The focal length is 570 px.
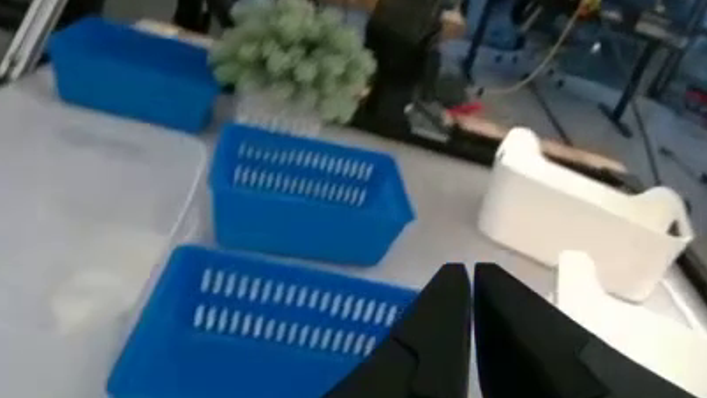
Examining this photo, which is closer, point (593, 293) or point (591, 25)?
point (593, 293)

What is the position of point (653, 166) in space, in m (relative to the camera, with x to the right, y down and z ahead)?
(1.927, -0.211, 3.480)

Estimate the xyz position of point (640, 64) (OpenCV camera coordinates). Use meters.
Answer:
(2.060, -0.972, 3.886)

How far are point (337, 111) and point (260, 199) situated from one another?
19.0 centimetres

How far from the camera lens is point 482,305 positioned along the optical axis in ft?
0.289

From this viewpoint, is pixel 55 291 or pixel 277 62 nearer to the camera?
pixel 55 291

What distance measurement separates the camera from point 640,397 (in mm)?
57

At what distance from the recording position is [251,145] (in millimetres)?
493

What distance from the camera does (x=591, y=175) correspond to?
29.94 inches

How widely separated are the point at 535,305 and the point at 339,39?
507mm

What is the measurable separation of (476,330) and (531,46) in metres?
4.230

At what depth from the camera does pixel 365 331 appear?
0.368 m

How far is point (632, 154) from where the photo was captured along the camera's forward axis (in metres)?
3.502

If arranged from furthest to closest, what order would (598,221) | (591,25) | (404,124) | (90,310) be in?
(591,25), (404,124), (598,221), (90,310)

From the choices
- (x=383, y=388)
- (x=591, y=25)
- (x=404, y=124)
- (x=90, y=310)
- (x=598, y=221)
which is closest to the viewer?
(x=383, y=388)

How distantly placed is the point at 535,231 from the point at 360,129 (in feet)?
0.877

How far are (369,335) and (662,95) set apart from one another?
4291 millimetres

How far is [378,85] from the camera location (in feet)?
2.266

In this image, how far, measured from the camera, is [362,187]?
0.514 m

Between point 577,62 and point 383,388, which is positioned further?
point 577,62

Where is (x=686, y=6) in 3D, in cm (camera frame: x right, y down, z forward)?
(229.0, -133.5, 367.3)

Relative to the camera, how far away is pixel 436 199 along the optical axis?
59.0 cm

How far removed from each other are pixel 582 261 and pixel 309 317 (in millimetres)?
193
